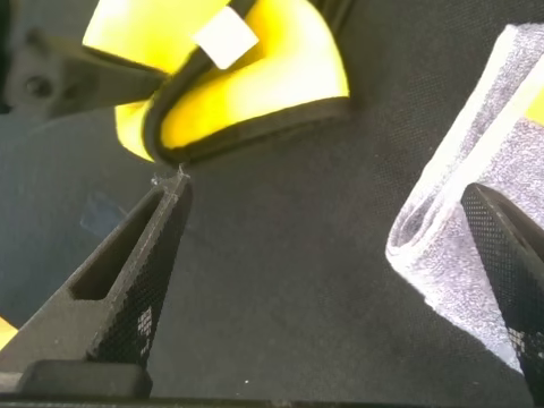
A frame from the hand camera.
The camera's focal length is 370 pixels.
What distance separates point (353, 354) from the camera?
(A) 139 mm (B) 235 mm (C) 397 mm (D) 82 mm

B

how far between point (213, 340) and point (486, 365)
(A) 128 mm (B) 63 mm (C) 183 mm (D) 90 mm

C

I want to know how far point (324, 381) is from the camera.
(A) 245 mm (B) 422 mm

A

How far away from the viewer does point (252, 247) sit?
(A) 451 mm (B) 800 mm (C) 254 mm

C

